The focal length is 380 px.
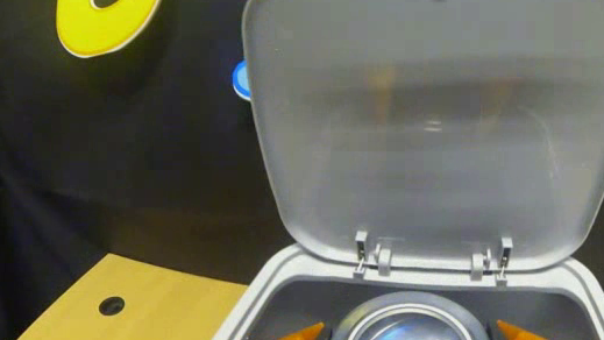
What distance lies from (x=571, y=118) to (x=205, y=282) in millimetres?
609

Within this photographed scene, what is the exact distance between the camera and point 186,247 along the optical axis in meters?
0.579

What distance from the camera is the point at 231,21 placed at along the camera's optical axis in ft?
1.249

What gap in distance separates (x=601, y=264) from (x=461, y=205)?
15.71 inches

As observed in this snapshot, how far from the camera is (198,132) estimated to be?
1.493 ft

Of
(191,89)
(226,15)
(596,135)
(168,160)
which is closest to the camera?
(596,135)

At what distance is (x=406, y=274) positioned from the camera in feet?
0.694

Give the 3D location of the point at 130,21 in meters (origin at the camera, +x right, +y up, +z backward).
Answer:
(-0.235, 0.207, -0.408)

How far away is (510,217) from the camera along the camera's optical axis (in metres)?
0.174

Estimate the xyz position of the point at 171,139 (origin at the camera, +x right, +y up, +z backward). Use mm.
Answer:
(-177, 45, -475)

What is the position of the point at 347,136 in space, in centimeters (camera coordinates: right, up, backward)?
(2.2, 1.9, -18.5)

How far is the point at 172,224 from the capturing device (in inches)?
21.98

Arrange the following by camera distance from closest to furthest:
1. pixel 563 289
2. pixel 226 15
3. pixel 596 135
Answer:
pixel 596 135 → pixel 563 289 → pixel 226 15

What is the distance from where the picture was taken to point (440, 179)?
17.8cm

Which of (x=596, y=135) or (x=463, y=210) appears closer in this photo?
(x=596, y=135)

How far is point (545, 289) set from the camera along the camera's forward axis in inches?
6.77

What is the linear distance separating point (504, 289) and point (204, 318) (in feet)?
1.544

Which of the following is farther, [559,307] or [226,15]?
[226,15]

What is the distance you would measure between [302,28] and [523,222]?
16.1 centimetres

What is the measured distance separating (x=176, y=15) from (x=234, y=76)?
12.4 cm

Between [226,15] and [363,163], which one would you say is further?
[226,15]

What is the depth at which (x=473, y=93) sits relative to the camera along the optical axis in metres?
0.148
